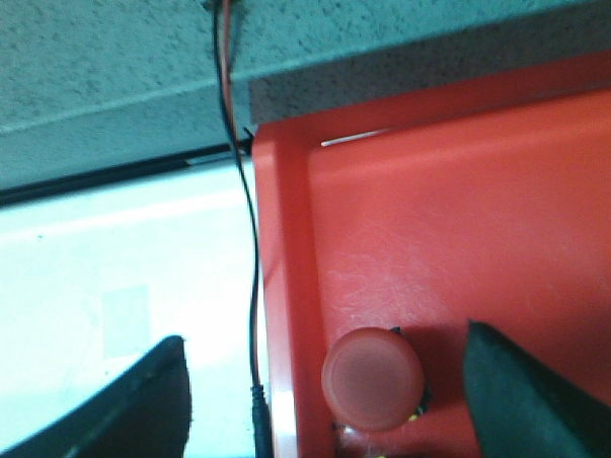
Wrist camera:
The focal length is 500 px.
What's the left-right and up-down distance between where the gripper is pointing and the red button?
1) 1.5 cm to the right, 4.6 cm down
2) 1.5 cm to the right, 4.6 cm up
1
Operator check: the red tray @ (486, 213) left or right of TCP?
1) left
2) right
2
